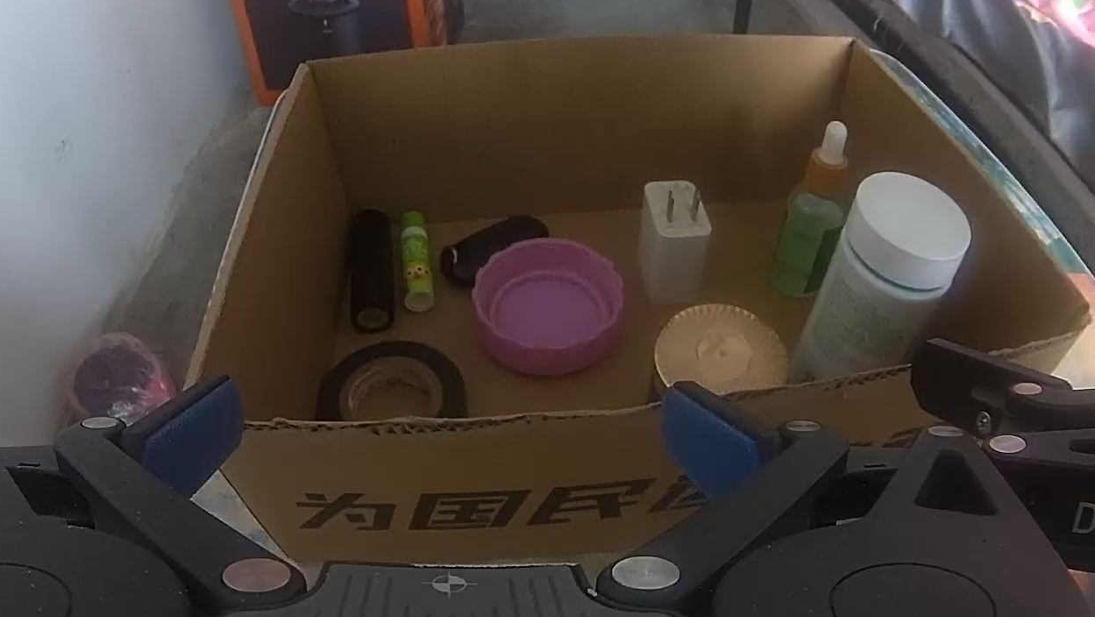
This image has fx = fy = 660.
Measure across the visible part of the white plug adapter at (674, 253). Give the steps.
Real span ~ 6.0 cm
Edge pixels: (671, 303), (679, 180)
Apparent span = sqrt((679 - 671)**2 + (303 - 180)**2) = 123 px
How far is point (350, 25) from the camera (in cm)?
124.9
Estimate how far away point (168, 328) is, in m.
0.935
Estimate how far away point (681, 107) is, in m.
0.326
